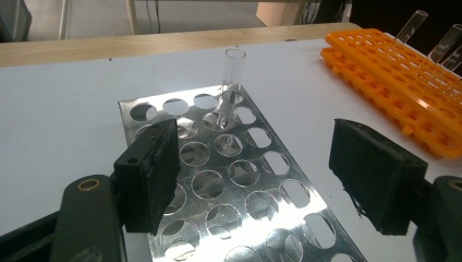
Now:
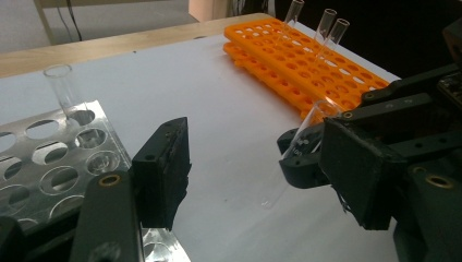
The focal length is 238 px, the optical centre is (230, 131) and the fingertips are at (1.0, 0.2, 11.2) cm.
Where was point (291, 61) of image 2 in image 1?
[397, 74]
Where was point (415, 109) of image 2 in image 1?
out of view
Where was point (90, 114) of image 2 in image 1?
[238, 94]
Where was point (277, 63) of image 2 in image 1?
[382, 74]
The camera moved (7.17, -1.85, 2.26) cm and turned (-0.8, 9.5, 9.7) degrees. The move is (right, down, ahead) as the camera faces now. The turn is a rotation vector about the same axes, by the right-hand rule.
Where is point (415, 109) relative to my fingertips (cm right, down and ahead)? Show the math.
In image 1: out of view, so can't triangulate
Depth ≈ 13.8 cm
Right of the camera ≈ 10.9 cm
Down from the camera ≈ -1.3 cm
Offset = (right, down, depth) - fingertips = (10.9, -1.3, 13.8) - (1.0, 0.2, 11.2) = (9.9, -1.5, 2.6) cm
Between the fingers? no
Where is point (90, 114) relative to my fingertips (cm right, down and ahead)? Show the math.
In image 1: (238, 94)
Lens distortion: small
With the camera's turn undone = (238, 94) rotated by (0.8, -9.5, -9.7) degrees = (192, 93)
Disparity in x = 192 - 90 = 102 px
Pixels from centre = 192 - 230 = -38 px
Depth = (focal length × move right - pixels from centre × move ahead) / disparity = (238 × 7.17 - (-38) × 2.26) / 102 = (1706.46 - (-85.88)) / 102 = 1792.34 / 102 = 17.6 cm
Right of the camera ≈ -10.5 cm
Down from the camera ≈ -1.3 cm
Offset = (right, down, depth) - fingertips = (-10.5, -1.3, 17.6) - (1.0, 0.2, 11.2) = (-11.5, -1.5, 6.4) cm
Between the fingers? no
